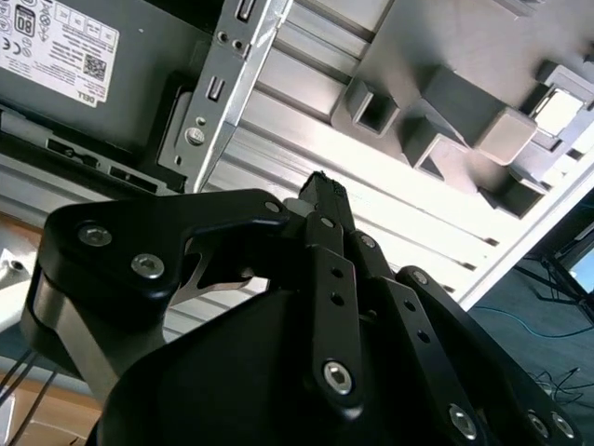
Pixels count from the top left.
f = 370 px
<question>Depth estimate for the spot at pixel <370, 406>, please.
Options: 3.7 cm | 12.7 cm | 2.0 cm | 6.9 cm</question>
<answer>6.9 cm</answer>
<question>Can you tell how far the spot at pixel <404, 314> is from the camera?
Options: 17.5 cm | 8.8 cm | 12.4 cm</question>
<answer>8.8 cm</answer>
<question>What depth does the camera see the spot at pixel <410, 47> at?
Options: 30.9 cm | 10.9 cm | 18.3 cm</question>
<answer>30.9 cm</answer>
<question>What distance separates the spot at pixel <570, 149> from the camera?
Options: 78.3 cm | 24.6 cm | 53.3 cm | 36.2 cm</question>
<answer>36.2 cm</answer>
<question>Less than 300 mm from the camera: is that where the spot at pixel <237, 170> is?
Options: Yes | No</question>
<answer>No</answer>
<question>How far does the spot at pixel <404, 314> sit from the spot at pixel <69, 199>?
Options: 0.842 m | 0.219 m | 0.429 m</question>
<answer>0.429 m</answer>
